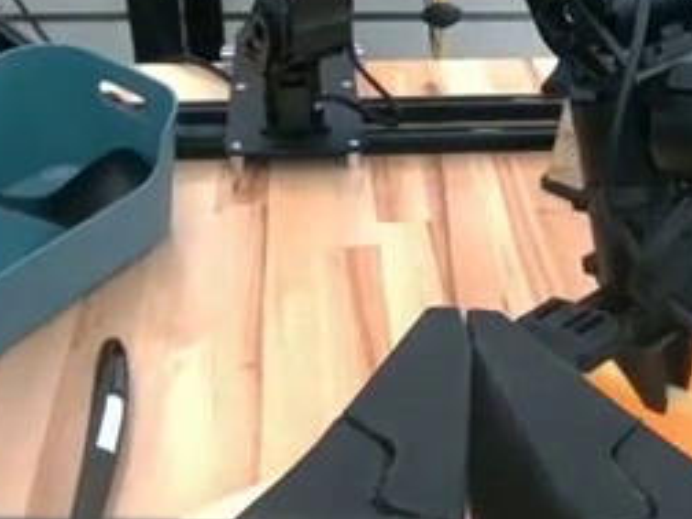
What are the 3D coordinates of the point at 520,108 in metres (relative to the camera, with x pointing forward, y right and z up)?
(0.874, 0.175, 0.151)

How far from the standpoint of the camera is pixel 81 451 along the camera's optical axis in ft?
1.924

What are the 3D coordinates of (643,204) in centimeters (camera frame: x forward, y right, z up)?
(47.4, 16.2, 3.0)

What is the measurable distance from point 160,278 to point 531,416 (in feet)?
2.136

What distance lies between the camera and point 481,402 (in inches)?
3.38

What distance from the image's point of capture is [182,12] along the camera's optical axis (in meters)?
1.304

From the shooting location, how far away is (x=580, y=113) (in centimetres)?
48.0

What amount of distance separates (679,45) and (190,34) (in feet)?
3.515

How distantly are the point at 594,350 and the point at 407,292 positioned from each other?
24.8cm

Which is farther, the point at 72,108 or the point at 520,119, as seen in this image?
the point at 520,119

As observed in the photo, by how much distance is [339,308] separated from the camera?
68.4 centimetres

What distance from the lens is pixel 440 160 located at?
836 mm

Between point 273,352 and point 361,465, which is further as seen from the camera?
point 273,352

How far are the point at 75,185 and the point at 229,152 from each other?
0.475 ft

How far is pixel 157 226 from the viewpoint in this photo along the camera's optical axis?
28.22 inches

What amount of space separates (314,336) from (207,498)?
0.149 m

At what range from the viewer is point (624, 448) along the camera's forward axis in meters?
0.071

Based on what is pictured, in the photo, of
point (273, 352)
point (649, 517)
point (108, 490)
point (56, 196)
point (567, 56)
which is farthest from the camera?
point (56, 196)

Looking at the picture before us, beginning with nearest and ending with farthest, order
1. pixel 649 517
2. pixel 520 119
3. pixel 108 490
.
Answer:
1. pixel 649 517
2. pixel 108 490
3. pixel 520 119

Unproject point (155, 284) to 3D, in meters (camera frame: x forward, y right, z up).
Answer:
(0.706, -0.148, -0.018)

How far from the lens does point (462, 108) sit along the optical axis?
87.5 cm

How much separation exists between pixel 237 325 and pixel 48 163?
249mm

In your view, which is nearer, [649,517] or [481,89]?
[649,517]
